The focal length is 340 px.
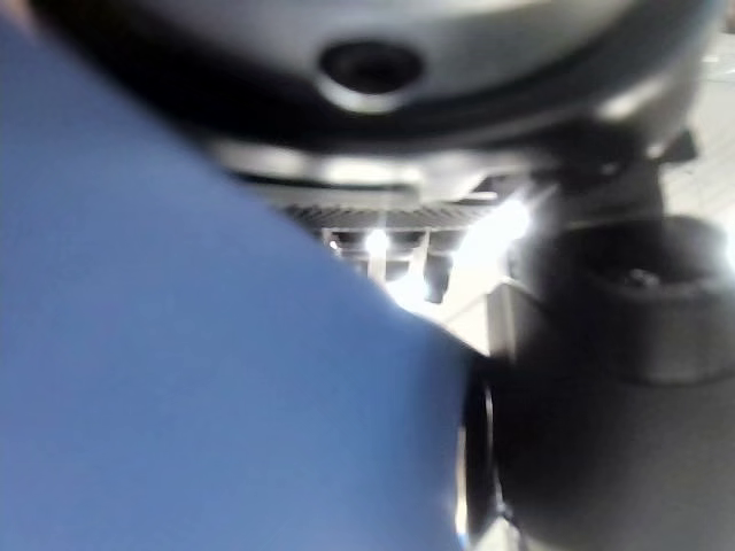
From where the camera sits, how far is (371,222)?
0.069m

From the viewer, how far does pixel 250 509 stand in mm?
46

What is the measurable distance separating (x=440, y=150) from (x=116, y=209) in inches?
1.69

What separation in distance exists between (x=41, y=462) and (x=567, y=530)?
60mm

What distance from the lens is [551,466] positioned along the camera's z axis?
43mm

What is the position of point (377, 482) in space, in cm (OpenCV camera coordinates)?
(-0.1, 3.0, 5.6)

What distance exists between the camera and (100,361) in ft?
0.137

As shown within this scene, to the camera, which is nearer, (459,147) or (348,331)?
(459,147)

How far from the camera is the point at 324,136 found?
4.0 cm

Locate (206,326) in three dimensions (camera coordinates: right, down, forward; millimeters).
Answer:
(-25, 4, 49)

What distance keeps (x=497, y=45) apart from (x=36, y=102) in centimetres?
4.7

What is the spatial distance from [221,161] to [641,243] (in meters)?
0.054

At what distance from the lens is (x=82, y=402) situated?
0.130 feet

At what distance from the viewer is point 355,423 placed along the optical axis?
57 mm

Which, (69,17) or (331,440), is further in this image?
(331,440)

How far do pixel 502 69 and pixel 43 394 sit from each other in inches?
2.38

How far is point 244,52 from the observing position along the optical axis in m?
0.033

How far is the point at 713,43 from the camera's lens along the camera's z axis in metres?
0.033

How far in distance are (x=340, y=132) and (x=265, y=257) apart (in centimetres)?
2.5

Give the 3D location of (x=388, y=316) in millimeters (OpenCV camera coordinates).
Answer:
(1, 3, 54)
